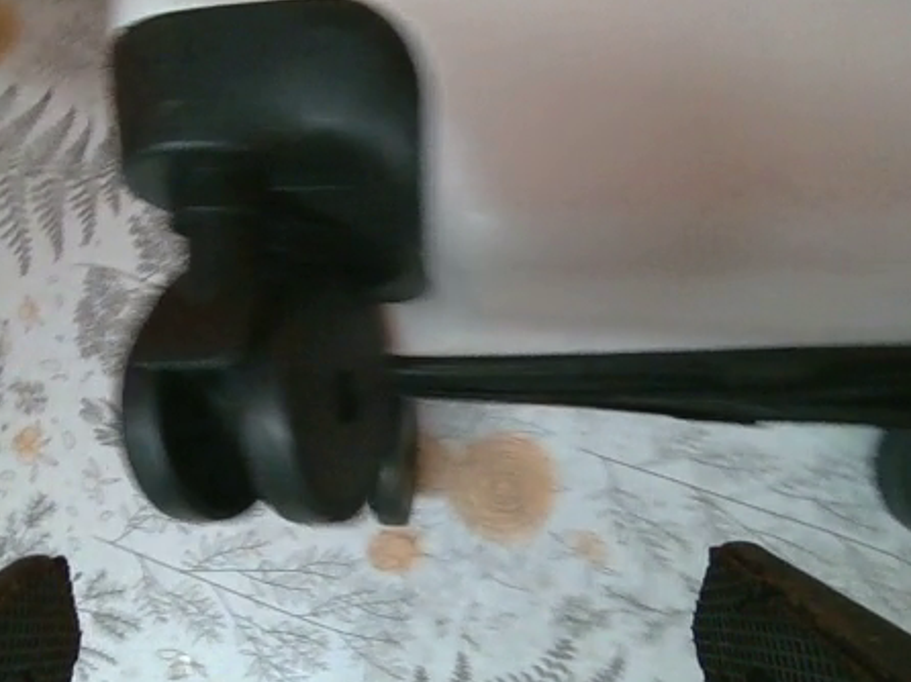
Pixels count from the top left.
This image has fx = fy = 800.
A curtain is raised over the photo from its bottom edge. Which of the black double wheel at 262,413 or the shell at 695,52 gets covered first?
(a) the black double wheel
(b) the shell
a
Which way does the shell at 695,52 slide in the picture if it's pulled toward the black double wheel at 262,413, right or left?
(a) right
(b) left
b
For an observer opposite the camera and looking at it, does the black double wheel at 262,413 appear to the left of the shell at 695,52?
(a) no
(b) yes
a
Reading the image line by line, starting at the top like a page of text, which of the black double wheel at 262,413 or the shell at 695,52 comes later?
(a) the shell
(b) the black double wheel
b
